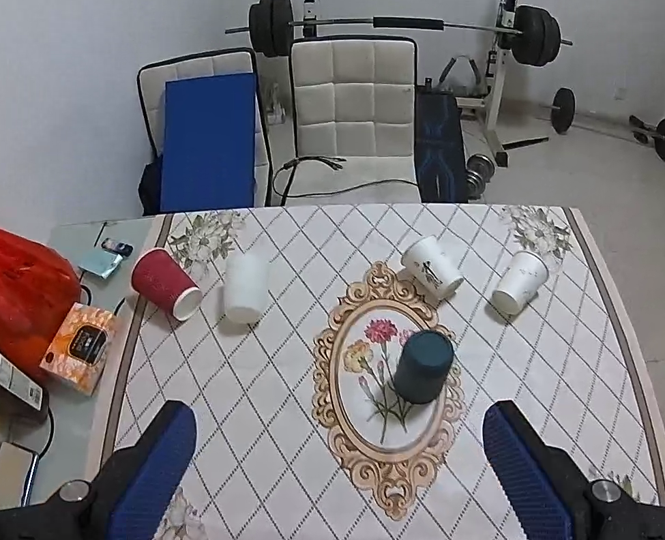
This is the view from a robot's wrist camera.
Question: I want to know how far the spot at 445,301 is from the camera. [centimeters] Round it. Reply in plain English.
Answer: As far as I can tell, the spot at 445,301 is 64cm from the camera.

Question: I need the depth offset of the spot at 625,37 relative to the dark teal cylindrical cup at 424,368, please. [centimeters] Round it. Reply in plain English.
Answer: From the camera, the spot at 625,37 is more distant than the dark teal cylindrical cup at 424,368 by 134cm.

Question: Please tell me whether the spot at 426,414 or the spot at 534,198 is farther from the camera. Reply in plain English.
Answer: As for the spot at 426,414 and the spot at 534,198, the farther away is the spot at 534,198.

Question: Tell me the distance from the viewpoint to the spot at 480,399. [centimeters] Round it. Reply in plain English.
Answer: From the lens, the spot at 480,399 is about 53cm away.

Question: whats closer to the camera the spot at 561,189 or the spot at 69,452
Reply in plain English.
Answer: Of the spot at 561,189 and the spot at 69,452, the shallower in depth is the spot at 69,452.

